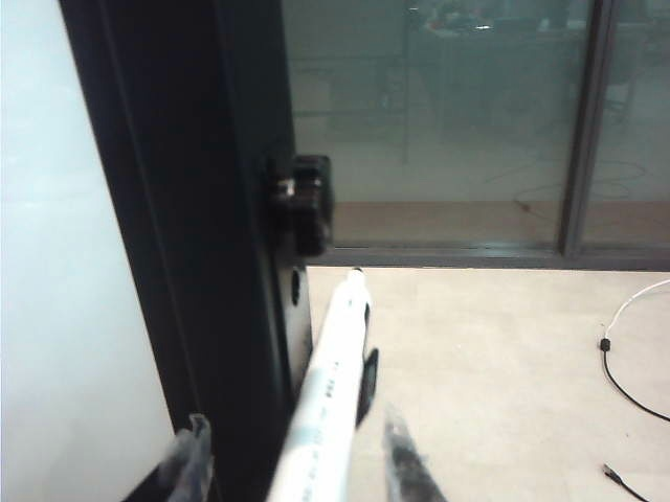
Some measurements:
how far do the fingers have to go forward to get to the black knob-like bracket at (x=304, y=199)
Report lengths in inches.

1.0 inches ahead.

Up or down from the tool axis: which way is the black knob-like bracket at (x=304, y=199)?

Go up.

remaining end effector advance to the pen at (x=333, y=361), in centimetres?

2.8 centimetres ahead.

